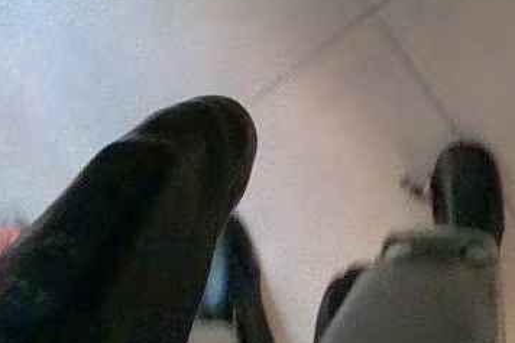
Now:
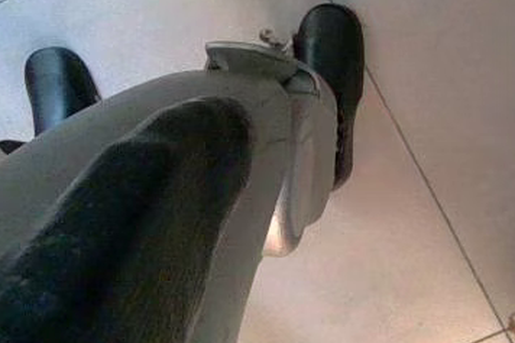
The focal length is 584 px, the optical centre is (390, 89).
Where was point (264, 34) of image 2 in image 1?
[400, 179]
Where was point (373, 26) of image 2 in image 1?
[507, 160]
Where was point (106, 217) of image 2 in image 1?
on the gripper
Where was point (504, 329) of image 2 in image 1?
out of view
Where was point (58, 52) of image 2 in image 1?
hidden
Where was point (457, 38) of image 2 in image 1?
out of view
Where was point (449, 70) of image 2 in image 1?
out of view
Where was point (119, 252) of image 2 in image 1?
on the gripper
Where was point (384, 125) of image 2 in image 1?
out of view
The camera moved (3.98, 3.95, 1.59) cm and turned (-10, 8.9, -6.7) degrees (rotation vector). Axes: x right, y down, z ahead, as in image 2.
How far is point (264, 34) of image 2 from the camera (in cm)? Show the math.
In image 1: (400, 179)
Lens distortion: small
Without the rotation = (400, 179) rotated by (10, -8.9, 6.7) degrees = (305, 72)
Disparity in x = 305 - 264 = 41 px
Pixels from centre = 305 - 390 = -85 px
Depth = (focal length × move right - pixels from centre × move ahead) / disparity = (584 × 3.98 - (-85) × 1.59) / 41 = (2324.32 - (-135.15)) / 41 = 2459.47 / 41 = 60.0 cm
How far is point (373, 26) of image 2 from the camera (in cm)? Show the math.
In image 1: (507, 160)
Lens distortion: small
Without the rotation = (507, 160) rotated by (10, -8.9, 6.7) degrees = (411, 65)
Disparity in y = 65 - 26 = 39 px
Pixels from centre = 65 - 89 = -24 px
Depth = (focal length × move down - pixels from centre × move ahead) / disparity = (584 × 3.95 - (-24) × 1.59) / 39 = (2306.8 - (-38.16)) / 39 = 2344.96 / 39 = 60.1 cm
